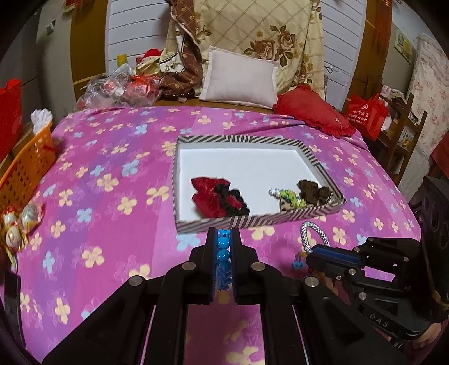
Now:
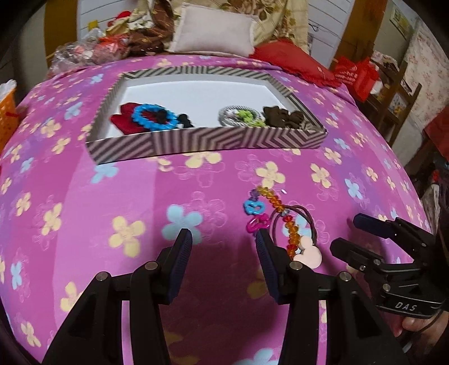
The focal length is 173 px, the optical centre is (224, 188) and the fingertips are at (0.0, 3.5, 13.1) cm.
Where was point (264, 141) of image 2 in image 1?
[303, 216]
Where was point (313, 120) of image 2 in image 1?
[335, 189]
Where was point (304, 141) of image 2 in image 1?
[329, 211]
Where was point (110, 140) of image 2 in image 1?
[199, 221]
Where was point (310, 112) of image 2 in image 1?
[333, 181]
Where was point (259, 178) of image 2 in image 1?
[300, 244]
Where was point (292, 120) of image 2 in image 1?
[322, 196]
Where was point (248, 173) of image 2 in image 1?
[293, 241]
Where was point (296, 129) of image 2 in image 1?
[324, 205]
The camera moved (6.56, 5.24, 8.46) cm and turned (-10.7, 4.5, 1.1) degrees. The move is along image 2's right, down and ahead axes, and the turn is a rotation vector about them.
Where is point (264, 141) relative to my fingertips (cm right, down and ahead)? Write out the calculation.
In image 1: (303, 216)
Lens distortion: too large to triangulate
Depth ~ 20.9 cm
Right of the camera ~ 5.1 cm
Down from the camera ~ -6.0 cm
From the fingertips = (right, down, depth) - fingertips = (5.1, -6.0, 20.9) - (0.0, 3.5, 13.1) = (5.1, -9.5, 7.8) cm
Between the fingers? no
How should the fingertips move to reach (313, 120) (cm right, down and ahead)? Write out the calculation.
In image 1: (335, 189)
Lens distortion: too large to triangulate
Depth ~ 24.9 cm
Right of the camera ~ 15.0 cm
Down from the camera ~ -11.6 cm
From the fingertips = (right, down, depth) - fingertips = (15.0, -11.6, 24.9) - (0.0, 3.5, 13.1) = (15.0, -15.1, 11.8) cm
Between the fingers? no
